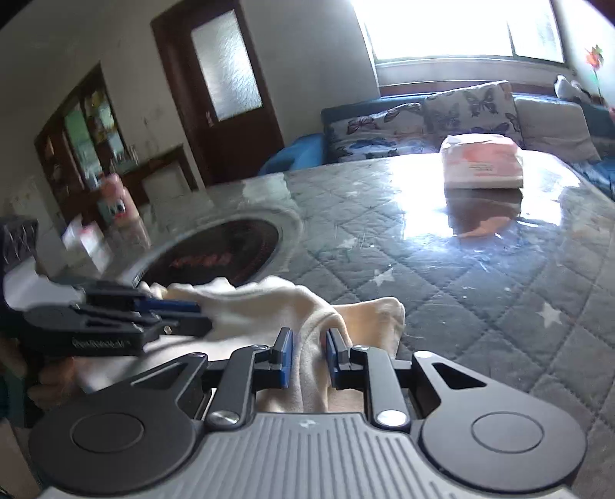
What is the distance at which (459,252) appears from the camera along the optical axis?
0.784ft

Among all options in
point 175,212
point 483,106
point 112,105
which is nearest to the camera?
point 175,212

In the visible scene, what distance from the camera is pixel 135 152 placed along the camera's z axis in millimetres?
2361

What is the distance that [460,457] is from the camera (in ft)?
0.14

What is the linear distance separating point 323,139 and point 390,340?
1.80m

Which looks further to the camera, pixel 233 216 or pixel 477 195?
pixel 233 216

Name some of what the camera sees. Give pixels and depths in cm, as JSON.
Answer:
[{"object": "cream garment", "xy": [308, 323], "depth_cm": 17.1}]

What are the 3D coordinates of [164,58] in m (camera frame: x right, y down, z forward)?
(-1.253, -1.822, 1.769)

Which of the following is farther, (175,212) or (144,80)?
(144,80)

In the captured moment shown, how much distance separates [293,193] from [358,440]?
0.47 m

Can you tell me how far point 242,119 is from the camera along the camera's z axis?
2202 mm

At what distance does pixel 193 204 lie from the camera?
635 millimetres

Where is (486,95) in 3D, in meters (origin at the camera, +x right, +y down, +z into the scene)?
(1.097, -1.054, 1.258)

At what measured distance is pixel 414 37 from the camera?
5.953ft

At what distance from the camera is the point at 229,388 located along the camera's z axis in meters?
0.07

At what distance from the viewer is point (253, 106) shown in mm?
2203

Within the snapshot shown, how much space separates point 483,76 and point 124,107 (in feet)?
11.09

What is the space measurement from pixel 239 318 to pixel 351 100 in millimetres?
1982
